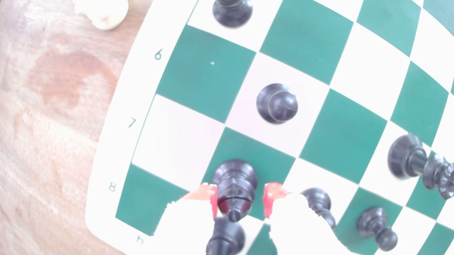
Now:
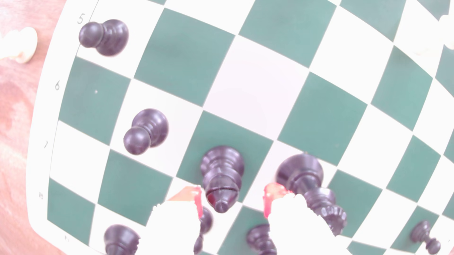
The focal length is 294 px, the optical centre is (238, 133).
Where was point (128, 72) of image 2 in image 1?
[253, 45]
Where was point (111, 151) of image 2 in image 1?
[226, 129]
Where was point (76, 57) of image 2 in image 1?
[187, 25]
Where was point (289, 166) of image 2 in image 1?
[399, 144]
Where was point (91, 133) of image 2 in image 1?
[201, 109]
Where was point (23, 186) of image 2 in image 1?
[85, 177]
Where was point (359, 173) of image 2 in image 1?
[443, 154]
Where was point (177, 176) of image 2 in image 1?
[298, 156]
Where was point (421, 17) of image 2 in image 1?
out of view
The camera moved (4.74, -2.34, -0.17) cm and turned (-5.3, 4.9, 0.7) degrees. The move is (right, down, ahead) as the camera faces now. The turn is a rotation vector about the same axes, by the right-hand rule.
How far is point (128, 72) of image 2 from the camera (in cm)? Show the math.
Same point in image 1: (253, 45)
Lens distortion: too large to triangulate
Depth by eye ~ 12.8 cm
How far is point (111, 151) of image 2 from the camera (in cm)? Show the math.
Same point in image 1: (226, 129)
Lens distortion: too large to triangulate
Depth by eye ~ 13.7 cm
